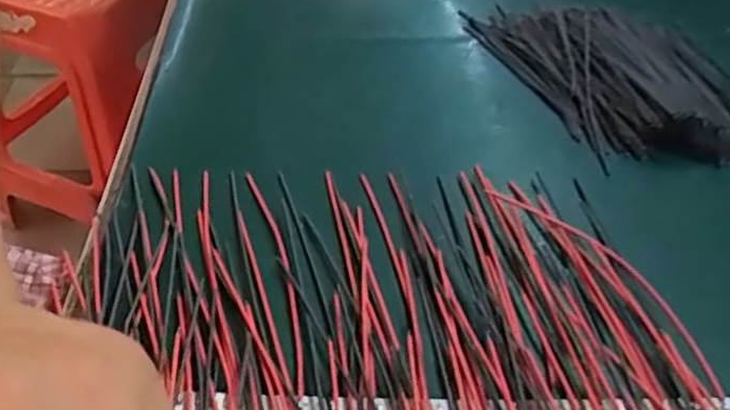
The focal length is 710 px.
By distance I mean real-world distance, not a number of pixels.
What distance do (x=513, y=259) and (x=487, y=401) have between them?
0.213ft

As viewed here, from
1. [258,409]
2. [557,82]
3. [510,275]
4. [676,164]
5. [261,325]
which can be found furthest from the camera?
[557,82]

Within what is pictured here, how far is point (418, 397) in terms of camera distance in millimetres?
236

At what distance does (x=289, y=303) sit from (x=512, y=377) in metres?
0.081

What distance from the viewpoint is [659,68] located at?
14.61 inches

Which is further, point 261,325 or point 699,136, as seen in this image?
point 699,136

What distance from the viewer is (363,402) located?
230 mm

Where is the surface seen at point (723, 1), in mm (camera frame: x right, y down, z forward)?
(213, -122, 445)

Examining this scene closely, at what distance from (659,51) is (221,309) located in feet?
0.886

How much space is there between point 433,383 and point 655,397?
71 millimetres

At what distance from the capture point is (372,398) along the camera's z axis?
0.231 metres

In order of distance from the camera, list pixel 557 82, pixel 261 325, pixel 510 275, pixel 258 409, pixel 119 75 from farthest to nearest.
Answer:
pixel 119 75, pixel 557 82, pixel 510 275, pixel 261 325, pixel 258 409

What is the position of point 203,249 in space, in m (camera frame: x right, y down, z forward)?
(-0.062, 0.017, 0.271)

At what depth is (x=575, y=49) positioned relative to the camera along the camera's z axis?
38.8 cm

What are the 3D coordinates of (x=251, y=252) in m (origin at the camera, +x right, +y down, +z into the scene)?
(-0.044, 0.018, 0.274)

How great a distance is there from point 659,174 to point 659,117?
0.026 metres

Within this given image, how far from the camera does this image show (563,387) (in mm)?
240

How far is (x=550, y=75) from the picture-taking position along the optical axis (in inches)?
14.91

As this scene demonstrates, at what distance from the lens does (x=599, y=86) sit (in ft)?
1.204

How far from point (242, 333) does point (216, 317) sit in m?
0.012

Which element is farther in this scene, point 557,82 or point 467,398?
point 557,82

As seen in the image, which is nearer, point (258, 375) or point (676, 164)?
point (258, 375)

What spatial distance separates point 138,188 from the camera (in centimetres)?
29.7
